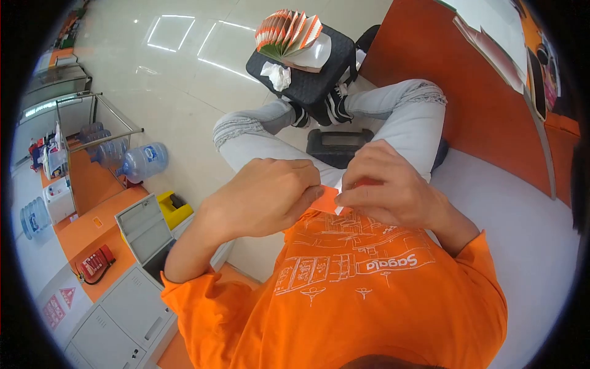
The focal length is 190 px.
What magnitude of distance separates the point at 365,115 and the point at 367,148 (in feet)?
1.679

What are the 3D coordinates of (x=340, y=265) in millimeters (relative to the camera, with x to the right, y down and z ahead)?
(60, 116, 257)

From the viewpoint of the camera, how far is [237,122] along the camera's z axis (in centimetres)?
46.1

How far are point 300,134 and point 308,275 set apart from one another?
2.919ft

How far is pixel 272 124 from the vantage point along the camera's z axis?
2.002 ft

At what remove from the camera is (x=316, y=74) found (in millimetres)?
499

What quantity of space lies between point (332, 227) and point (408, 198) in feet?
0.701

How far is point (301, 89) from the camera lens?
52.3cm

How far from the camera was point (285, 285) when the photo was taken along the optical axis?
0.763 ft

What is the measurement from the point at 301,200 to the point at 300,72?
469mm

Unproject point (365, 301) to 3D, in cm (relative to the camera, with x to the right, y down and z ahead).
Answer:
(7.6, 13.2, 17.7)

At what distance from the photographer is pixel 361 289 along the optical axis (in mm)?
198

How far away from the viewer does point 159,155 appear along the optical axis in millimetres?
1127

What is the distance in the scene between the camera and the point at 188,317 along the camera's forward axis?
0.591ft

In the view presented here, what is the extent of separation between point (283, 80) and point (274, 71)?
0.040 metres

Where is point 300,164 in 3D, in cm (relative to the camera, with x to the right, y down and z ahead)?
(0.1, -2.5, 21.7)

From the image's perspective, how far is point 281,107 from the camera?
67.3 centimetres
